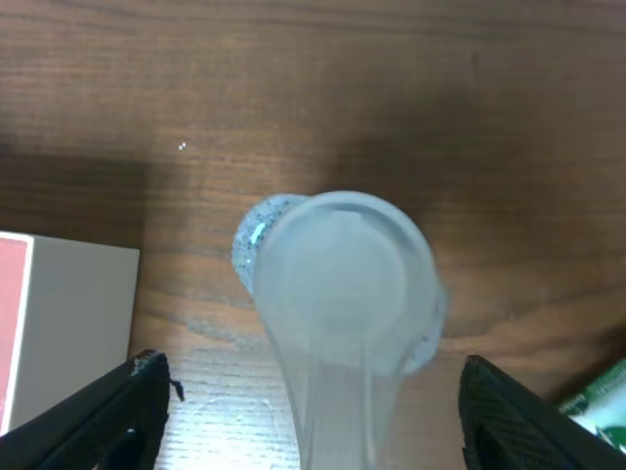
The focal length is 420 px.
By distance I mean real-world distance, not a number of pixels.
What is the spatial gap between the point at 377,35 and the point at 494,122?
8.7 centimetres

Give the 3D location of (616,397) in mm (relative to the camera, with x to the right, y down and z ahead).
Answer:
(146, 78, 204)

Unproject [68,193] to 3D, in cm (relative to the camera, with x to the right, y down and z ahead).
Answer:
(-14.9, -2.5, 25.5)

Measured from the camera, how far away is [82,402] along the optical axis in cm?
7.1

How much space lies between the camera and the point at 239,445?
0.771 feet

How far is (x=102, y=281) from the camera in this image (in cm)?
20.8

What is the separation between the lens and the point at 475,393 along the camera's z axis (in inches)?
3.38

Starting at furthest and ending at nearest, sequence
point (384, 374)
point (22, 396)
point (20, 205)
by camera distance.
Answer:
1. point (20, 205)
2. point (22, 396)
3. point (384, 374)

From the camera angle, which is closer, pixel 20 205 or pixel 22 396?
pixel 22 396

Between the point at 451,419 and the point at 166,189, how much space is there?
0.684 feet

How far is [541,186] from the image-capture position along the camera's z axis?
0.792 ft

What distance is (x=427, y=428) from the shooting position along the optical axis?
0.231 metres

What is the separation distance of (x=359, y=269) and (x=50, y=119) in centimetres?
26.5

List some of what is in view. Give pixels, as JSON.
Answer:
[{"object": "clear frosted bottle", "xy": [344, 282]}]

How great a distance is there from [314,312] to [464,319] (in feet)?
0.603

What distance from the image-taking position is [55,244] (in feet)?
0.560

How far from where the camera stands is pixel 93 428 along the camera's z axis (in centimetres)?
6.6

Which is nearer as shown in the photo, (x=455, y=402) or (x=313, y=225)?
(x=313, y=225)
